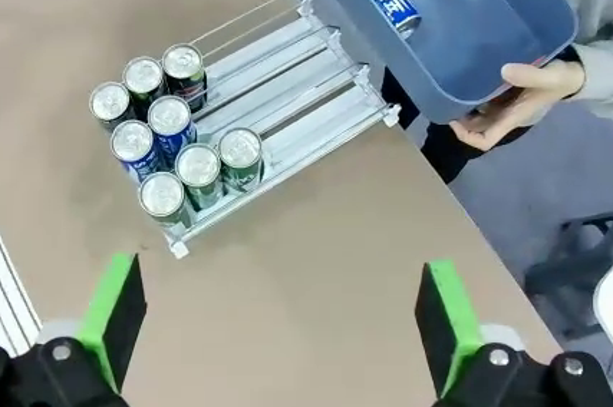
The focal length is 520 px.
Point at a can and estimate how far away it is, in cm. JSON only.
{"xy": [197, 166], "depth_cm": 58.2}
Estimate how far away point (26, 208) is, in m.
0.70
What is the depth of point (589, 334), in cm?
141.6
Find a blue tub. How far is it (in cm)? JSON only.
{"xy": [491, 9], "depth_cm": 58.7}
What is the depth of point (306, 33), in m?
0.81
